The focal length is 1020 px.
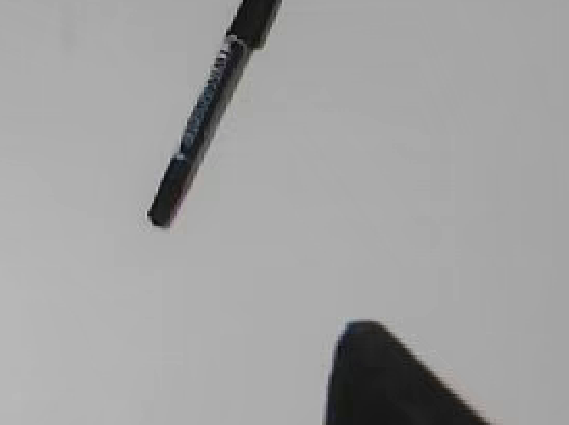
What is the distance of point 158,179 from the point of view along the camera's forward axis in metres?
0.385

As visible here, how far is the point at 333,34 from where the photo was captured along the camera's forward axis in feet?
1.414

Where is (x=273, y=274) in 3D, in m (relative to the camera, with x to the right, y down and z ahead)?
(-0.004, 0.022, 0.370)

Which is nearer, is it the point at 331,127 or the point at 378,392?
the point at 378,392

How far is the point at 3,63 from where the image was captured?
40.5cm

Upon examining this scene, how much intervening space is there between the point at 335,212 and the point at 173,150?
0.067 metres

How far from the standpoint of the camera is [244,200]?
38.5cm

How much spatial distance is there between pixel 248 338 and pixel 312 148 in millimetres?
85

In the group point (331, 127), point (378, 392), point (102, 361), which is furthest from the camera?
point (331, 127)

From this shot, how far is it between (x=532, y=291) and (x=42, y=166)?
7.30 inches

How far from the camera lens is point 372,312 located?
367 millimetres

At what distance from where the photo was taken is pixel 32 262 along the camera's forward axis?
0.361 m

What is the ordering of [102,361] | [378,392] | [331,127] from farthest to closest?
[331,127] > [102,361] > [378,392]

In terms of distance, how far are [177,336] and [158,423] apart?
32mm

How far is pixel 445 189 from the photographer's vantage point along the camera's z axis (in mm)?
397

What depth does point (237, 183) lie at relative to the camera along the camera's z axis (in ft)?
1.273

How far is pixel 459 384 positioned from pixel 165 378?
100 millimetres

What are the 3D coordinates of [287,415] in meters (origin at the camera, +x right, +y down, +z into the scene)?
(0.001, 0.068, 0.344)

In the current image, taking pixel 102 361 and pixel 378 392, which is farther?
pixel 102 361

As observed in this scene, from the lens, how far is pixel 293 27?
0.430m

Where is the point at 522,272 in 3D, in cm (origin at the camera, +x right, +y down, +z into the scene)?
(8.5, 2.2, 38.3)

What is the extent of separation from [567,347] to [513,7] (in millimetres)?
155
